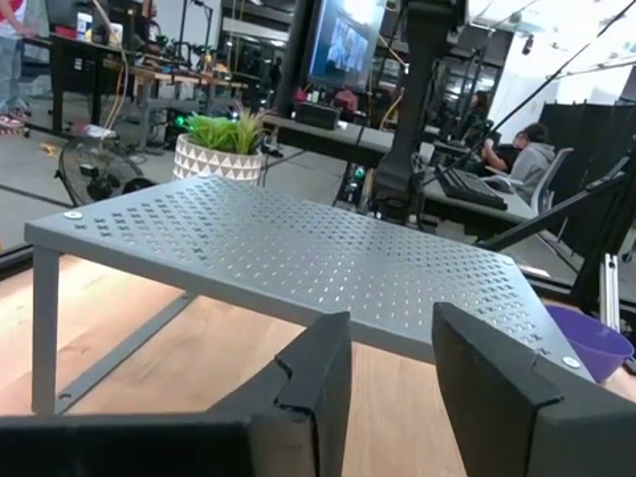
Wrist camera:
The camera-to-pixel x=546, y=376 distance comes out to 6 centimetres.
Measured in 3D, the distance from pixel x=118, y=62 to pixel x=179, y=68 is 50 centimetres.
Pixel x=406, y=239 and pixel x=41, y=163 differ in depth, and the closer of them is pixel x=406, y=239.
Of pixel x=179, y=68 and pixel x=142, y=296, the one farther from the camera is pixel x=179, y=68.
